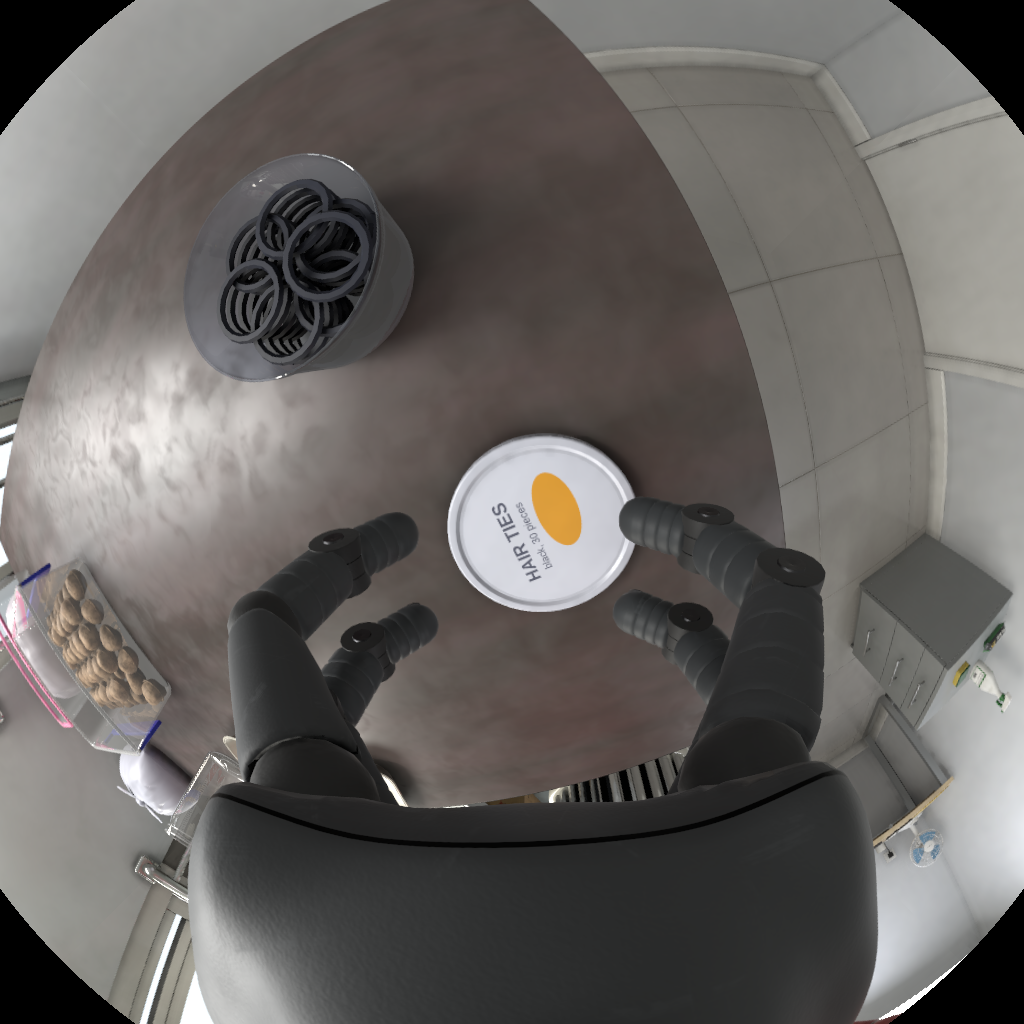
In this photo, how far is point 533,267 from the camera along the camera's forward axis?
173mm

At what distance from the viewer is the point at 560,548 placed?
224 mm

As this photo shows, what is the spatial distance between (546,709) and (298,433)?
27.7 centimetres

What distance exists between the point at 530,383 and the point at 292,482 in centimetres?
16.0

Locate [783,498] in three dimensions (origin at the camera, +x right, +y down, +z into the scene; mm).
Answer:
(864, -43, 1007)

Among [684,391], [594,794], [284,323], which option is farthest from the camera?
[594,794]

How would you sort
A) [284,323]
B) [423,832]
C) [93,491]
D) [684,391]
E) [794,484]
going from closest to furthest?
[423,832] → [284,323] → [684,391] → [93,491] → [794,484]

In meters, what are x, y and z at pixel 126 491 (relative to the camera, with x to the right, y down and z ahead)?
(-0.347, -0.018, 0.219)

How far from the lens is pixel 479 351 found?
0.191 m

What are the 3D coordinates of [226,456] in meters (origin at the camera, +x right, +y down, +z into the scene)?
(-0.196, -0.038, 0.210)

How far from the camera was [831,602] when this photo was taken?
1170 mm

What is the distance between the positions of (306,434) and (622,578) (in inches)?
8.63

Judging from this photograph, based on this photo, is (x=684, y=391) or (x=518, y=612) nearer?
(x=684, y=391)

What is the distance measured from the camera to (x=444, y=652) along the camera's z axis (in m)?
0.265

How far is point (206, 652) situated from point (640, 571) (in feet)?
1.338

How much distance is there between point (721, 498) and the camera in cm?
22.0

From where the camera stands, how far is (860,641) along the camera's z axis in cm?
115.9

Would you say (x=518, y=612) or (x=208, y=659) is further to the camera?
(x=208, y=659)

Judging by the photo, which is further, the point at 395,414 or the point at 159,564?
the point at 159,564

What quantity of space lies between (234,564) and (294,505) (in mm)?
88

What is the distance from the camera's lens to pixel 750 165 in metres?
0.628

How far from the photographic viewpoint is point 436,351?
190 mm

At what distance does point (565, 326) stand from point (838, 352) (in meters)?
1.258
